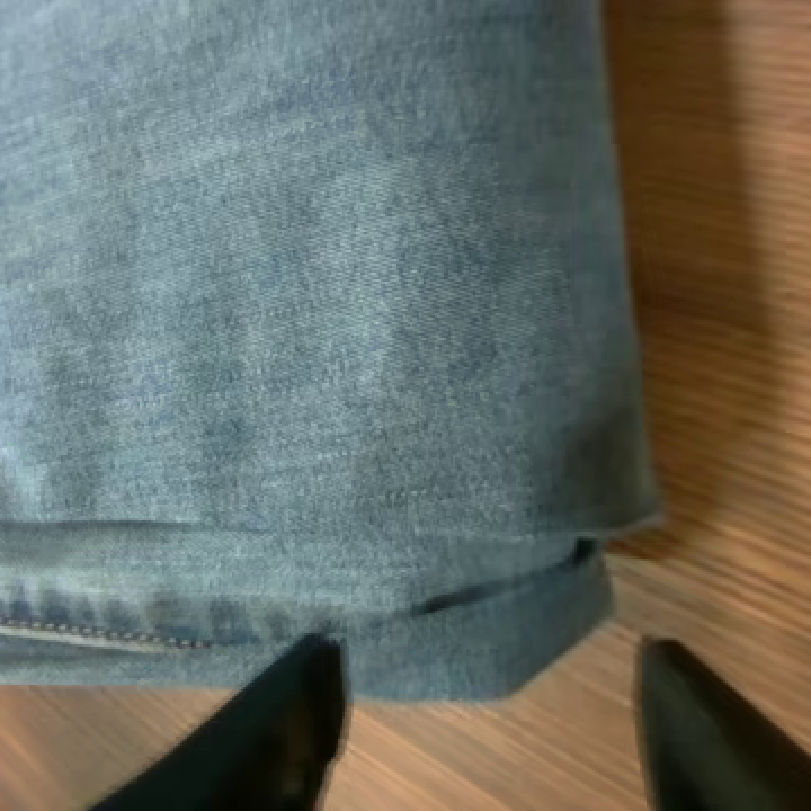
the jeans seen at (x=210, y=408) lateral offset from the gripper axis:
Left: 6 cm.
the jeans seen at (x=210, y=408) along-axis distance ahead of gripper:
6 cm.
